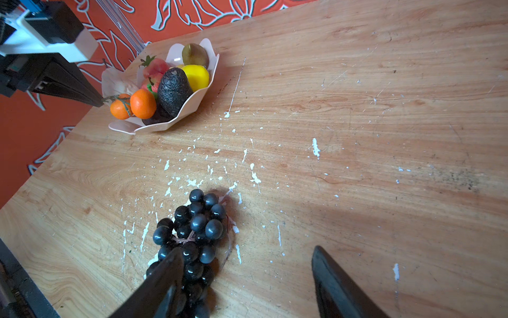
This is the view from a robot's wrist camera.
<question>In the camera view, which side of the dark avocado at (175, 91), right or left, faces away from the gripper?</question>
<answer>left</answer>
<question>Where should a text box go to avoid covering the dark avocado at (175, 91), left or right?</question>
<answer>right</answer>
